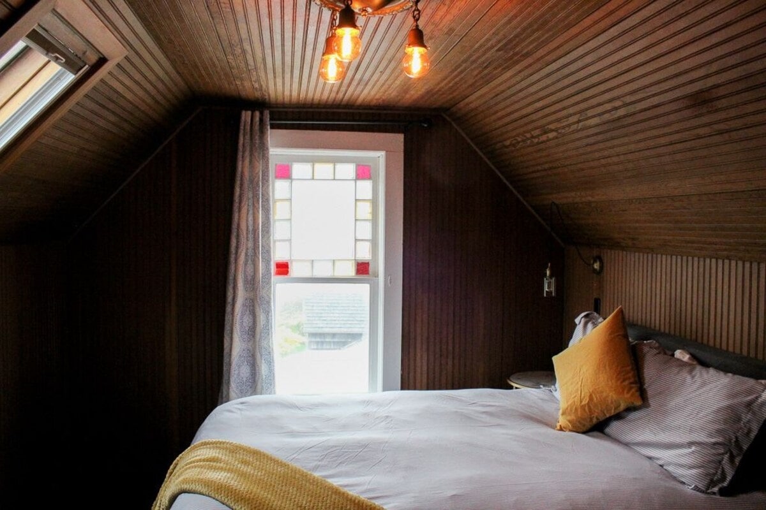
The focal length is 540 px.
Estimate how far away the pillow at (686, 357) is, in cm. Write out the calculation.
Edge pixels: (674, 352), (699, 363)
True size: about 11.5 cm
Size in the image = sqrt((699 - 674)^2 + (363 - 352)^2) = 27 px
Distance from the camera = focal length * true size / size in the image = 540 * 11.5 / 27 = 230.0 cm
